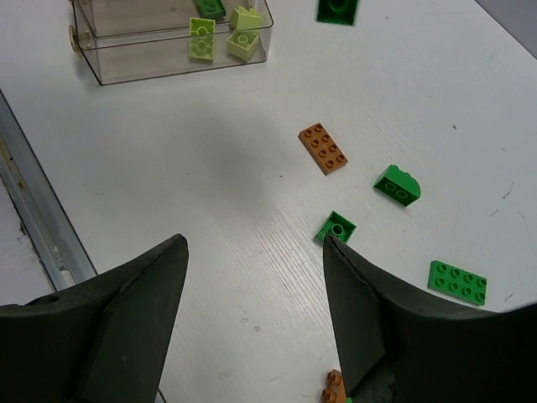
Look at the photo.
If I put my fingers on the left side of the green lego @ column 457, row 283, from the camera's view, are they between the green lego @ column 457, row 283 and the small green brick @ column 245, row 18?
yes
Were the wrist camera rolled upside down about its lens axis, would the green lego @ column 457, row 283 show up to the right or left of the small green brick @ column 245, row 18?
left
